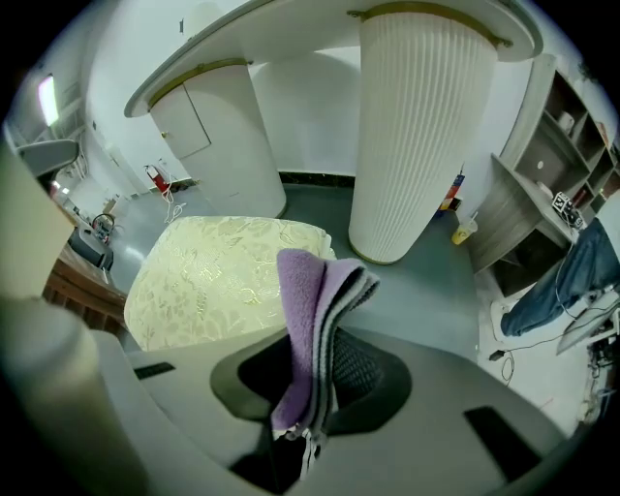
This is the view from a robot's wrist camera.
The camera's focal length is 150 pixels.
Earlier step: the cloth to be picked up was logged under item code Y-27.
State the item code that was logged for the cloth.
Y-27
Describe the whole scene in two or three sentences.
A gripper holds a folded purple and grey cloth above a cream stool with a floral pattern. Behind the stool is a white curved counter resting on two thick pedestals with gold trim. Grey shelving and a person's legs in blue jeans are on the right, and a red fire extinguisher is in the background on the left.
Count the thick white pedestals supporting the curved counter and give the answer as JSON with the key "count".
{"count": 2}
Are the camera and the spot at pixel (396, 299) more than 20 cm apart?
Yes.
Find the real distance, not the image one, between the spot at pixel (232, 296) and the spot at pixel (403, 143).
37 cm.
